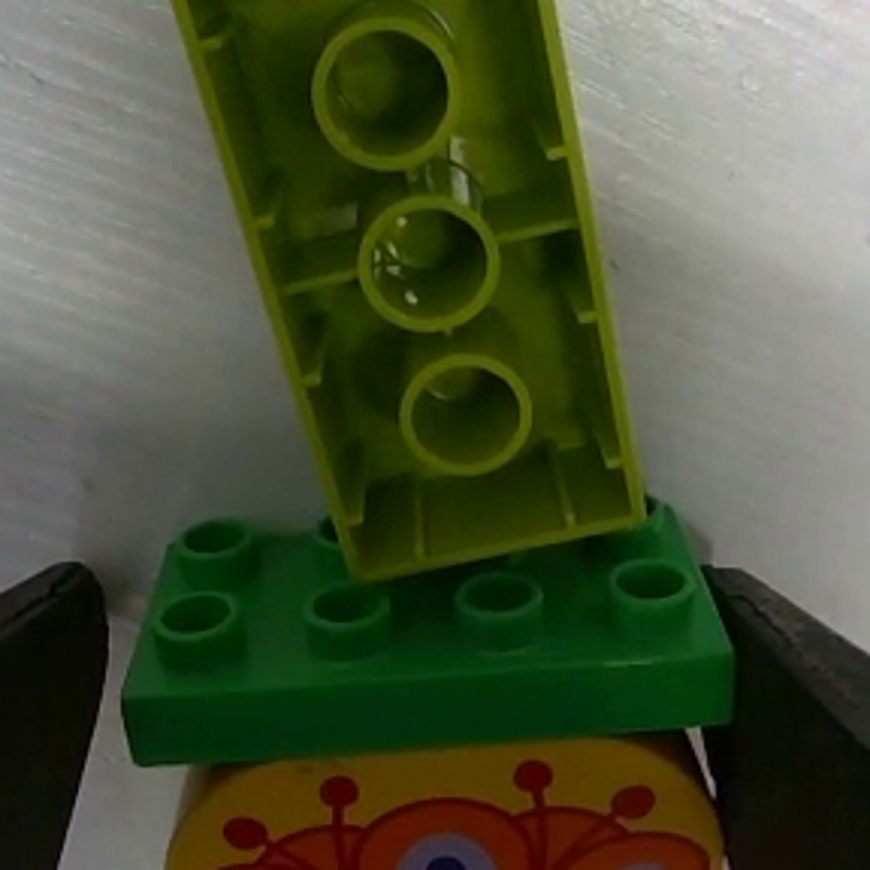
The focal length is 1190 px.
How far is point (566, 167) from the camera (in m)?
0.107
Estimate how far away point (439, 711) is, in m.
0.117
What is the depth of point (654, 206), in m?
0.131
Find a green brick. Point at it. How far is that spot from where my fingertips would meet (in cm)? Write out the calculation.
Where the fingertips would meet: pixel (393, 592), depth ≈ 14.9 cm
Green brick: pixel (376, 40), depth ≈ 10.5 cm
Forward = object depth - fingertip depth = 10.5 - 14.9 = -4.4 cm
Right of the fingertips ≈ 0.0 cm
Down from the fingertips ≈ -5.4 cm
Straight-line distance = sqrt(forward^2 + right^2 + down^2) = sqrt((-4.4)^2 + 0.0^2 + (-5.4)^2) = 7.0 cm
